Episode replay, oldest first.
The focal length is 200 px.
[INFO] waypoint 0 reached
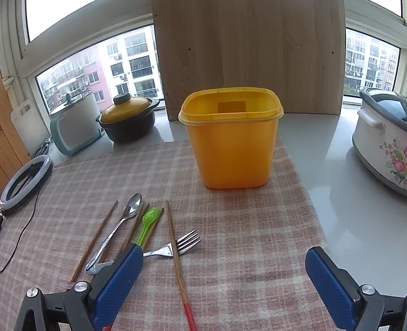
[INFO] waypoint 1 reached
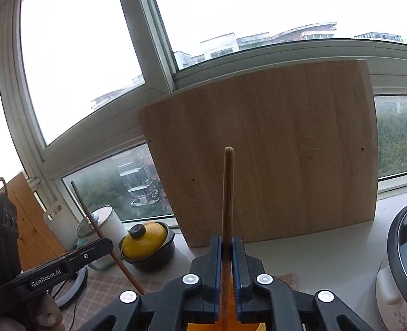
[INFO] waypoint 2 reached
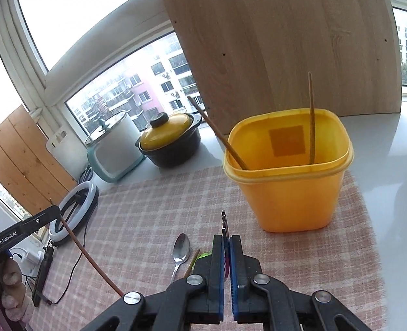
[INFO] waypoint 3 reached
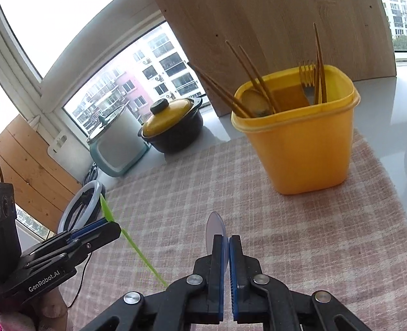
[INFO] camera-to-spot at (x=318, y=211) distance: 22.8 centimetres
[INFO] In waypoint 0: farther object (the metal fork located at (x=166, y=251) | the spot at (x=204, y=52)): The spot at (x=204, y=52)
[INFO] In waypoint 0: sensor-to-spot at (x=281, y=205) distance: 29.4 centimetres
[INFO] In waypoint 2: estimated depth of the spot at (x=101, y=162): 53.2 centimetres
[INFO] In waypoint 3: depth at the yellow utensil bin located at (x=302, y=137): 18.1 centimetres
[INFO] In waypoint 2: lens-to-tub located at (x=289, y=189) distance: 18.9 centimetres
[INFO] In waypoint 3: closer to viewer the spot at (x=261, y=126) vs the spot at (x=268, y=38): The spot at (x=261, y=126)
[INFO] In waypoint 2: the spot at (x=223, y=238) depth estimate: 11.9 centimetres
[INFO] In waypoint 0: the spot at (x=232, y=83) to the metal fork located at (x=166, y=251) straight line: 45.9 centimetres
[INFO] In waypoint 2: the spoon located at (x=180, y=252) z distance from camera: 31.2 centimetres
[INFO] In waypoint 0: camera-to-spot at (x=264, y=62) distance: 48.3 centimetres
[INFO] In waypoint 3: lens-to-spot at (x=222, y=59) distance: 43.7 centimetres
